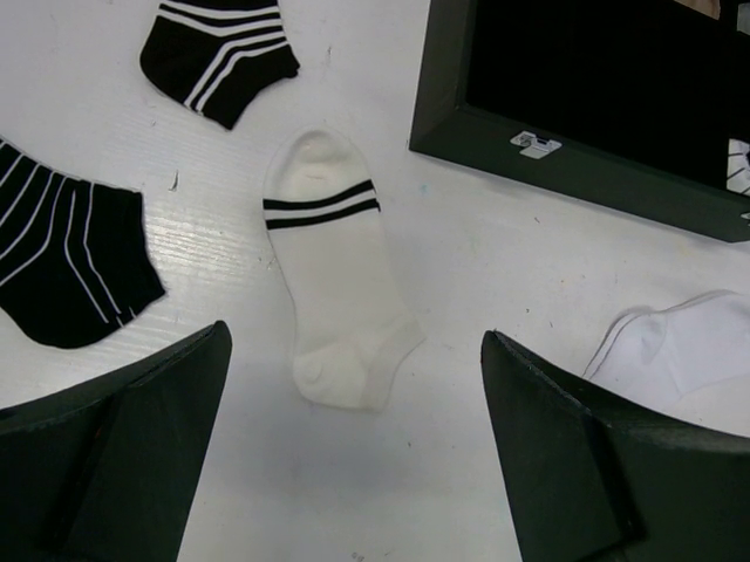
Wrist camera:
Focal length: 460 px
Estimate the white sock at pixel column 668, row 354's position minus the fingertip point, component-wise along the camera axes x right, y down, z forward, in mm.
=> (277, 47, 267)
